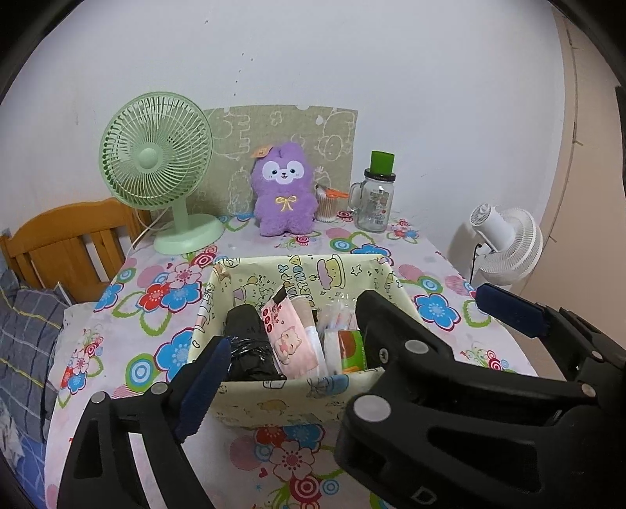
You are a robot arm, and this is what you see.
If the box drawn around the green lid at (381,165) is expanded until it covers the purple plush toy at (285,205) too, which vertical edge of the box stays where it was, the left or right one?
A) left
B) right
B

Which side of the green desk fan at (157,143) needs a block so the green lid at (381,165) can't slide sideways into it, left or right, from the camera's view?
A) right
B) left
A

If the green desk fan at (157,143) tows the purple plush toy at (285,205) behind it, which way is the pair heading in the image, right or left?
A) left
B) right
A

